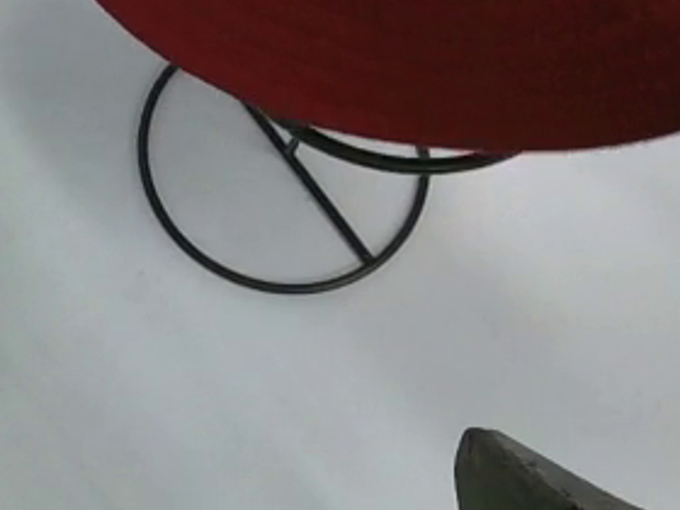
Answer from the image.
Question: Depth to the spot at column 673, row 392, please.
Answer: The camera is 48.4 cm from the spot at column 673, row 392.

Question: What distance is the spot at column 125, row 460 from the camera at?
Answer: Somewhere near 40.4 cm.

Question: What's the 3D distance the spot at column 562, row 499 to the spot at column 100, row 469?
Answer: 32.2 cm

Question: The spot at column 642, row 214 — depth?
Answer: 51.1 cm from the camera.

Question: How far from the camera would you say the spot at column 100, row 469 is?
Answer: 40.0 cm from the camera.

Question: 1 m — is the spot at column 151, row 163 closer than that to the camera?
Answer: yep

